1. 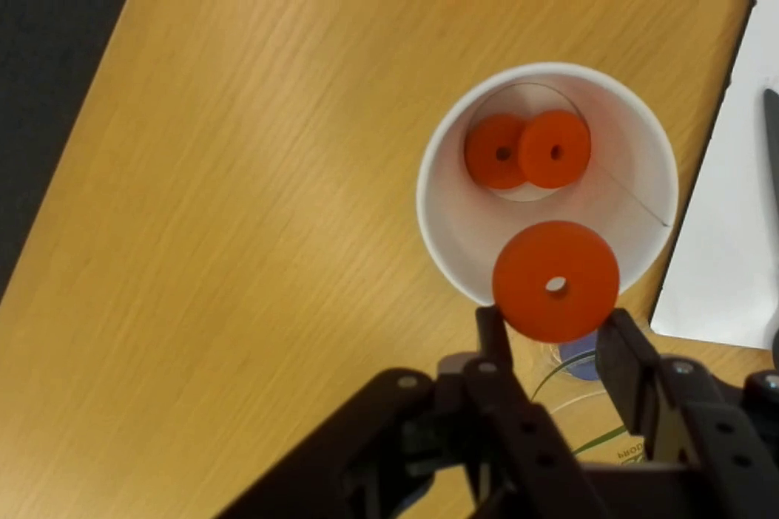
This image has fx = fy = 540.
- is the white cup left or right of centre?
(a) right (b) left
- (a) right
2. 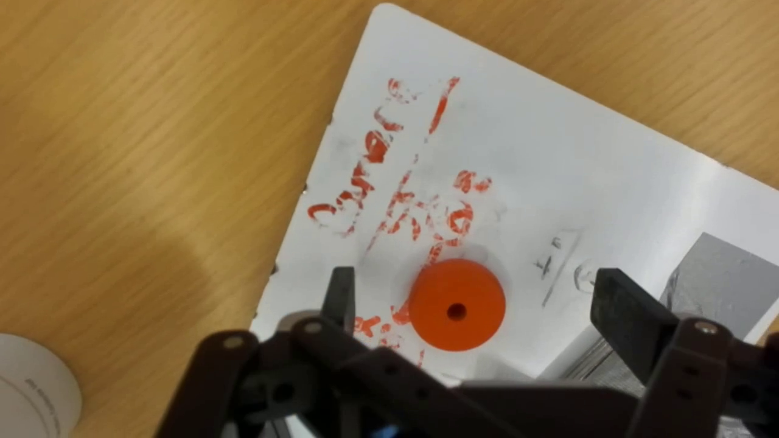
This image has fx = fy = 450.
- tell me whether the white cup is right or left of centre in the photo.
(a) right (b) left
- (b) left
